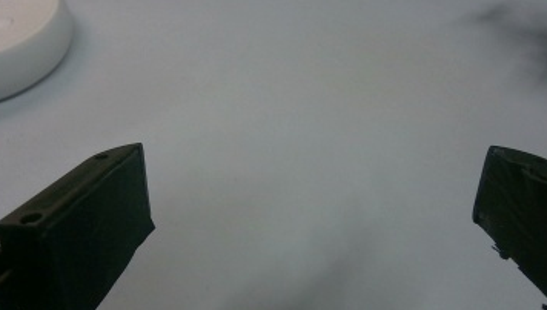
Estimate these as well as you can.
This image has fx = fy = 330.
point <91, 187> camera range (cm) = 6.9
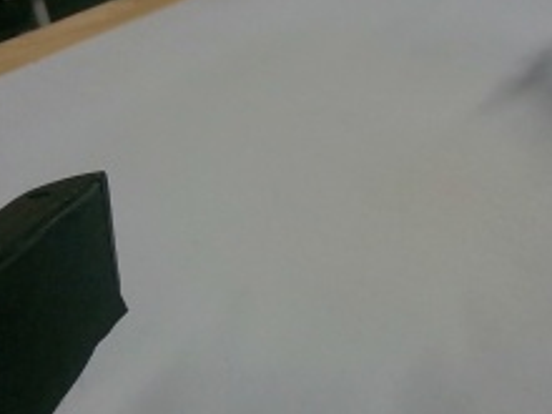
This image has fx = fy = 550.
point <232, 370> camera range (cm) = 23.1
